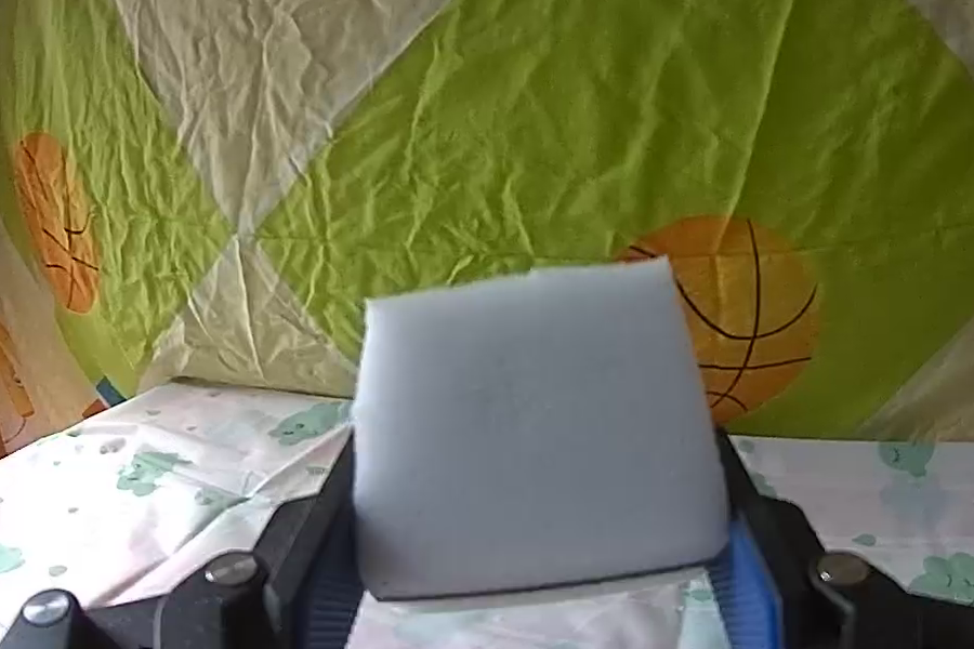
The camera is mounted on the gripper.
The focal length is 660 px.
Query: Ignore everything else; how wide is the white foam sponge at <529, 421>, in inches? Round it.
Result: 2 inches
